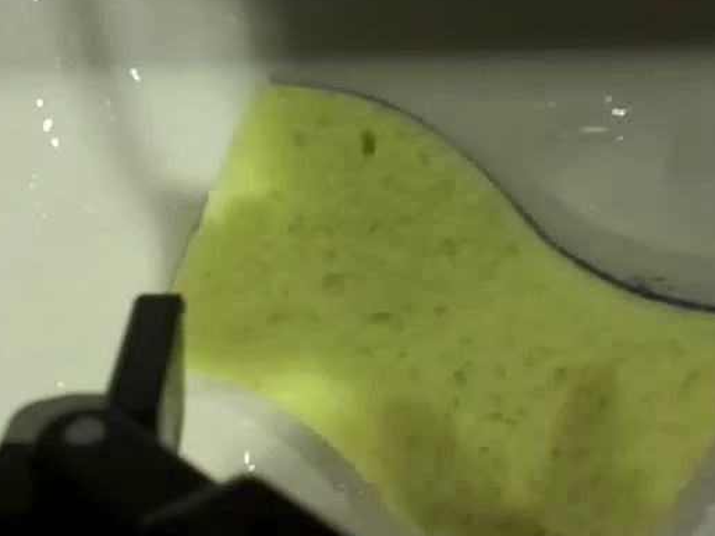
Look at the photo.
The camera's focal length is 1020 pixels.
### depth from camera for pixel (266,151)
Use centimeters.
About 23.0 centimeters.

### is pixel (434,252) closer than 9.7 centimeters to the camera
No.

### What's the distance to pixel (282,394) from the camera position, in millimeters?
About 240 millimeters.

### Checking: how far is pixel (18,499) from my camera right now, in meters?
About 0.110 meters.

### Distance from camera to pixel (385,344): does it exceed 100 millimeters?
Yes.

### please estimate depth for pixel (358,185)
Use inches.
About 9.0 inches.

